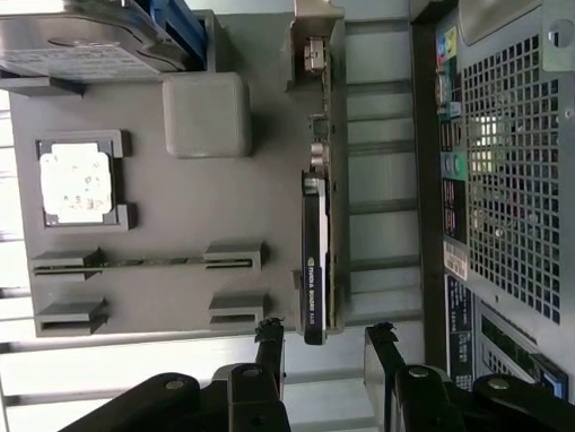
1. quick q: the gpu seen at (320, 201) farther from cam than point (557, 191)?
Yes
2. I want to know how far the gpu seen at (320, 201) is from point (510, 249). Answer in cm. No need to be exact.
~9 cm
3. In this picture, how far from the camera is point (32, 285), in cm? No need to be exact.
~30 cm
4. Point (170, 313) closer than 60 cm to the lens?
Yes
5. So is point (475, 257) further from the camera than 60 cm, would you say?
No
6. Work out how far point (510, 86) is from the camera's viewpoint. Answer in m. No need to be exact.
~0.19 m
